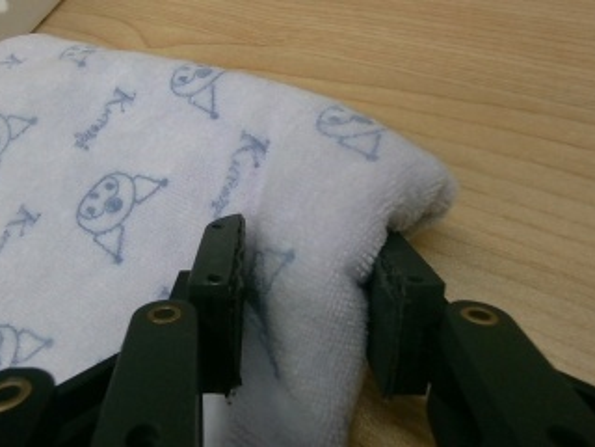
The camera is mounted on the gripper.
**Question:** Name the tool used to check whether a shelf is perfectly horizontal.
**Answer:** A spirit level

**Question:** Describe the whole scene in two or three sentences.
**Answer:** A pale, fuzzy cloth printed with blue cartoon animal faces and lettering lies folded on a light wood-grain surface. Two black gripper jaws reach in from the bottom of the view, one on each side of a fold in the cloth.

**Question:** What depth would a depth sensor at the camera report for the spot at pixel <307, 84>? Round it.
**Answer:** 15 cm

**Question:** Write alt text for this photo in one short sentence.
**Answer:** A black robot gripper straddles a fold of pale cloth printed with blue cartoon animals on a wooden surface.

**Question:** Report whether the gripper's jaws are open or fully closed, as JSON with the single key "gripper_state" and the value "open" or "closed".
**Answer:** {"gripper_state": "open"}

